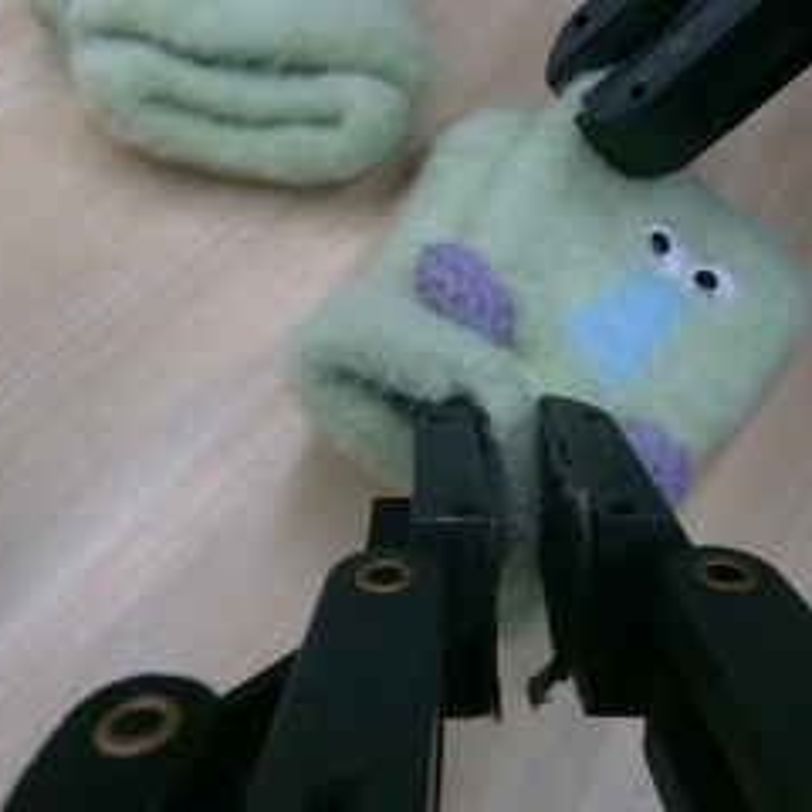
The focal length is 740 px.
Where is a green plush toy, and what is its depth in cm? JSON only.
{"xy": [258, 89], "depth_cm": 14.1}
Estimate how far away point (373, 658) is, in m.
0.058
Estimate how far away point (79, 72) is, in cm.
13.4
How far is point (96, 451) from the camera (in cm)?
11.9
